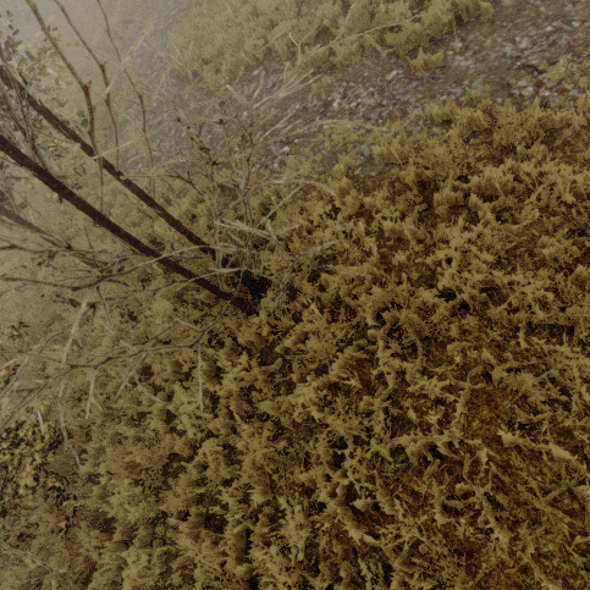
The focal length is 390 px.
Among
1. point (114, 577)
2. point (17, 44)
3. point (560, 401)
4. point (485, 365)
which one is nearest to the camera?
point (560, 401)

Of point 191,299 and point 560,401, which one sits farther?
point 191,299

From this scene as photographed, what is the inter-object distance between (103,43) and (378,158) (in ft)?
48.4

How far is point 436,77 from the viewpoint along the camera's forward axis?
616cm

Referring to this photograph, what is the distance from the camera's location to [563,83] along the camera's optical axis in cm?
509

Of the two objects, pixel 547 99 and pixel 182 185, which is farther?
pixel 182 185

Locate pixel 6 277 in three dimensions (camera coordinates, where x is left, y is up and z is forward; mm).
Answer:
(1943, 120, 2514)

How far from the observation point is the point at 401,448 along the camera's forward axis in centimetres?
438

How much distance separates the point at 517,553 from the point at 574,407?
1314mm

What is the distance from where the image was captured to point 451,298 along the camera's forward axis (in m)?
4.74

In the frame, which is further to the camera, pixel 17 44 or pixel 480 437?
pixel 17 44

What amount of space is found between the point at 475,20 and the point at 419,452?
665cm

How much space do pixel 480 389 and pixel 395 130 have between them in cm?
404

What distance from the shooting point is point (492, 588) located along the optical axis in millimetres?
3658

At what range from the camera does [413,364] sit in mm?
4295

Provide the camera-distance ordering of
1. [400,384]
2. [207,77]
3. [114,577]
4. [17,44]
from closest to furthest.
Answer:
[400,384]
[114,577]
[17,44]
[207,77]

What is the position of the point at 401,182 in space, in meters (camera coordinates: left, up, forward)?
(-1.53, 1.66, 5.69)

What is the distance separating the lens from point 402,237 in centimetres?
532

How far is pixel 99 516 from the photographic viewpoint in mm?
5656

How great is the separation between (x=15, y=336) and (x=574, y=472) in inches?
311

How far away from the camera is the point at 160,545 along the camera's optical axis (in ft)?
17.0

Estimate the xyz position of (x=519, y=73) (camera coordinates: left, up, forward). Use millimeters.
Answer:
(-3156, 3139, 5492)

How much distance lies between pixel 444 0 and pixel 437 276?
4676mm
